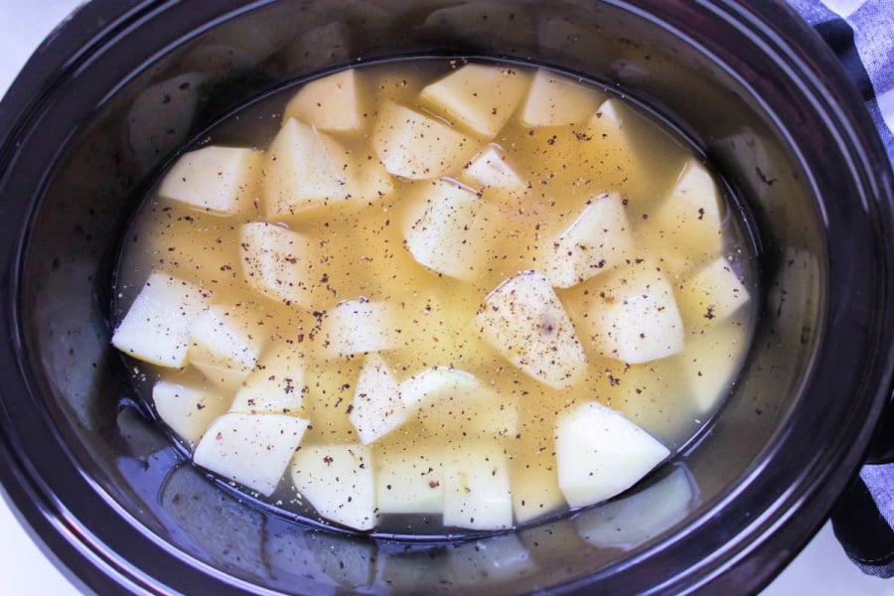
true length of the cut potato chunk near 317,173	49 millimetres
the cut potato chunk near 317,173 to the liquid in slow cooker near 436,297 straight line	67 millimetres
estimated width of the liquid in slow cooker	247 millimetres
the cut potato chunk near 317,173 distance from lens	503 millimetres
